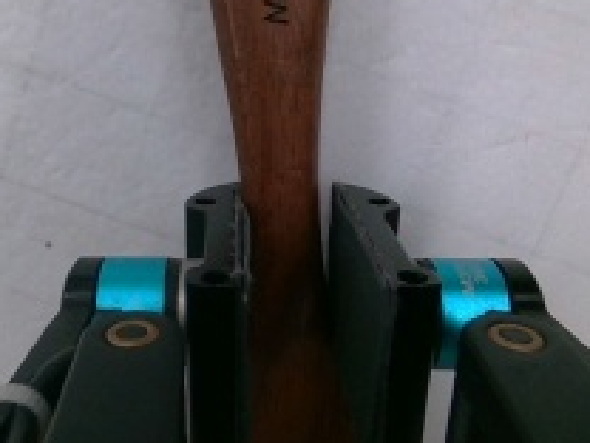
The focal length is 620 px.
The surface at (551, 239) is more remote from the camera than the surface at (262, 132) by 3 centimeters.
The handle at (287, 214) appears at a camera distance of 9 centimeters.
Seen from the camera, the surface at (63, 353) lies at a depth of 7 centimeters.
